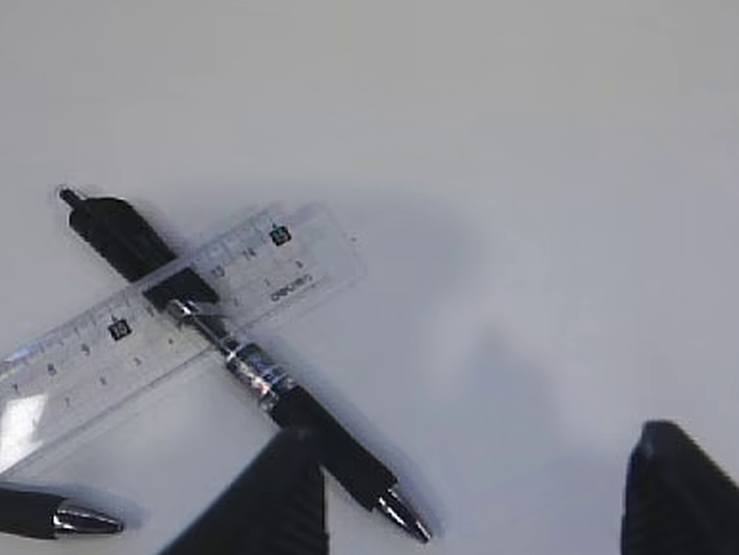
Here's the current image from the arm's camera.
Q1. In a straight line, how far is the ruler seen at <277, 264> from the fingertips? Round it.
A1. 16 cm.

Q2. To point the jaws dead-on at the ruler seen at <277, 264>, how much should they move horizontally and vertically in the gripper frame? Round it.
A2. 5 cm left; 4 cm down.

